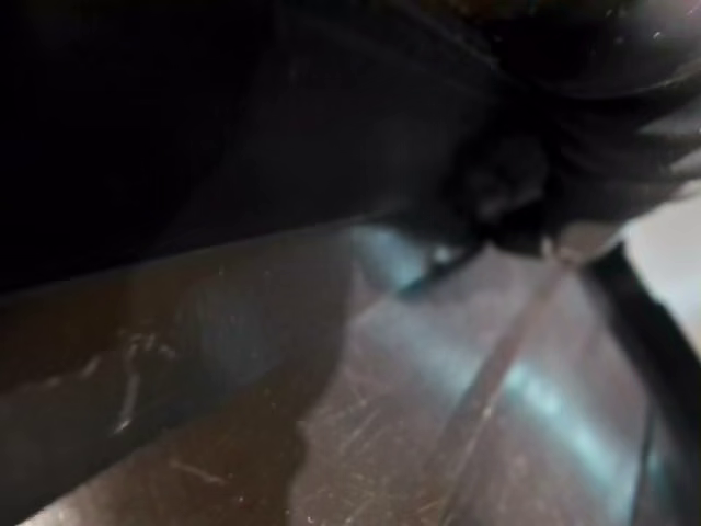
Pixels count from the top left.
How far does the camera sit from the spot at pixel column 58, row 455?
39 mm
Does the spot at pixel column 231, row 103 appear closer to the camera than the spot at pixel column 685, row 33 in this picture? Answer yes or no.
Yes
Is the gap between the camera and the spot at pixel column 444, row 174 smaller than 40 mm? Answer yes or no.
No
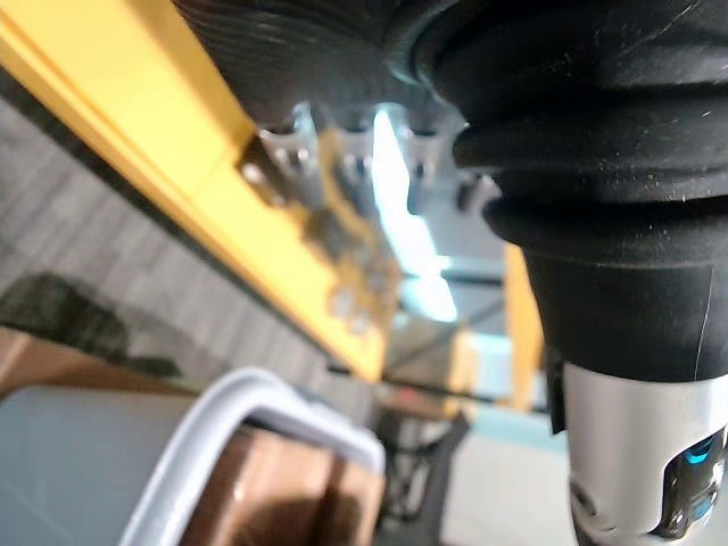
How far does the camera sit from the spot at pixel column 67, row 330?
560 mm
Does the spot at pixel column 40, row 411 appear closer to the camera than the spot at pixel column 121, row 116 in this picture? Answer yes or no.
Yes
Is the gap between the camera and the spot at pixel column 106, row 109 smaller than 600 mm? Answer yes or no.
Yes
